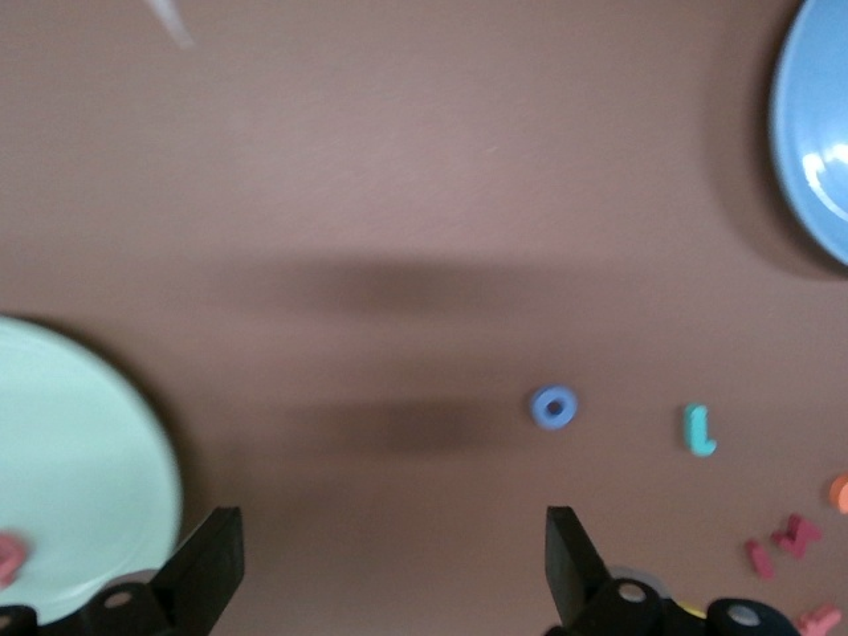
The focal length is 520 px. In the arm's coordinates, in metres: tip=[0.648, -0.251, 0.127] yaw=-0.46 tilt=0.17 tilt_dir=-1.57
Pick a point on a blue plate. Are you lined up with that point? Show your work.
Blue plate: pixel (815, 147)
Where the gripper would land: (392, 375)
Gap right in the image ≈ 0.237 m
Gap up in the image ≈ 0.124 m
Image right, in the arm's axes = (cos(yaw), sin(yaw)) = (cos(-0.46), sin(-0.46)) = (0.896, -0.444)
Image up, in the arm's axes = (-sin(yaw), cos(yaw)) = (0.444, 0.896)
Move = gap right × image right + gap up × image up = 0.237 × (0.896, -0.444) + 0.124 × (0.444, 0.896) = (0.267, 0.006) m
Goal = tip + move = (0.648, -0.251) + (0.267, 0.006) = (0.915, -0.245) m
Length of the move = √(0.267² + 0.006²) = 0.267 m
Lined up (within 0.02 m)? 0.267 ≥ 0.02, so no
